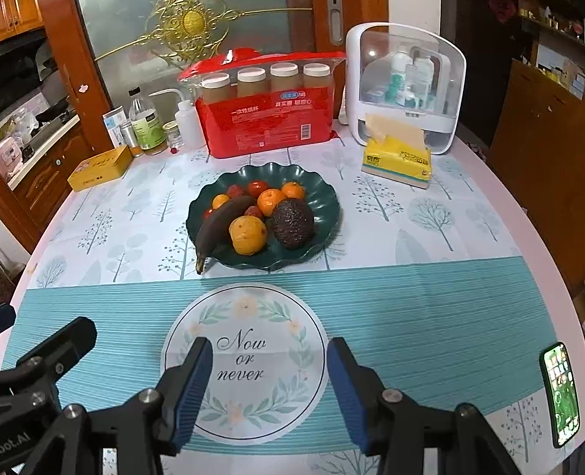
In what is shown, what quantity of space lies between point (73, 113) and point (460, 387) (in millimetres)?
2428

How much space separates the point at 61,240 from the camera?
0.447 m

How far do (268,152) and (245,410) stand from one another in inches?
20.16

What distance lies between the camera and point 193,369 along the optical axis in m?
0.088

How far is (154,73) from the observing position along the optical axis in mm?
586

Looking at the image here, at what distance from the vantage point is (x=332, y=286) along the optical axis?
34.7cm

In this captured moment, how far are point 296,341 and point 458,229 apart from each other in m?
0.337

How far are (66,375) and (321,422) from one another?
1.190 feet

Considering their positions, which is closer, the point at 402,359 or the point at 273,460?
the point at 273,460

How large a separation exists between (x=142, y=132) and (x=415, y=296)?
2.295 ft

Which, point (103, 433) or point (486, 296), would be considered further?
point (486, 296)

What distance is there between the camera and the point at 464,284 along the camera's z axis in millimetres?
337

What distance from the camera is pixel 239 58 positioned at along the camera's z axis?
0.441 metres

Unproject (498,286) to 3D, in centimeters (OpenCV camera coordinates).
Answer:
(32.6, 6.3, 32.9)

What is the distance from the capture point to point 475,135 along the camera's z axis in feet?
6.930

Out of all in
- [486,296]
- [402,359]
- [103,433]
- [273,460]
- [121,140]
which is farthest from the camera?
[121,140]

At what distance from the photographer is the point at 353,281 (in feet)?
1.149

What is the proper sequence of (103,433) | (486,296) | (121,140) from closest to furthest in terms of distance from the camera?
1. (103,433)
2. (486,296)
3. (121,140)

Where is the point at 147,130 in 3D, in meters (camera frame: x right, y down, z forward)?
(-0.361, -0.289, 0.587)

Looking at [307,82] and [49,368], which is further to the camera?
[307,82]

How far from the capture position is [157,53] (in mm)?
544

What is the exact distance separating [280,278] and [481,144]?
2.618 metres

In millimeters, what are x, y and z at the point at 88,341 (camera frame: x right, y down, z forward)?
(-104, 50, 101)
